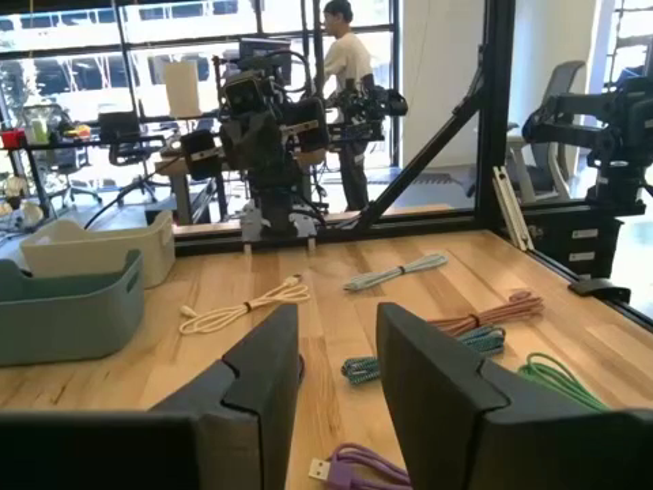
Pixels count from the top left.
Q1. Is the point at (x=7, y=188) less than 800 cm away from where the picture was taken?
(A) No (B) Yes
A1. B

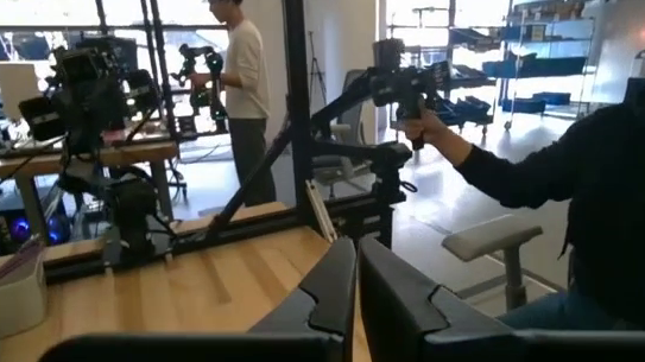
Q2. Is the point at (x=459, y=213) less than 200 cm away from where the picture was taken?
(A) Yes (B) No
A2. B

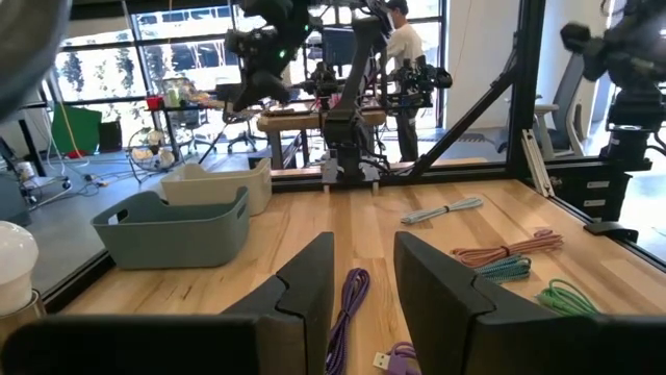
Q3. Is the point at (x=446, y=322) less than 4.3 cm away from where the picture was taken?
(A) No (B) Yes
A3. A

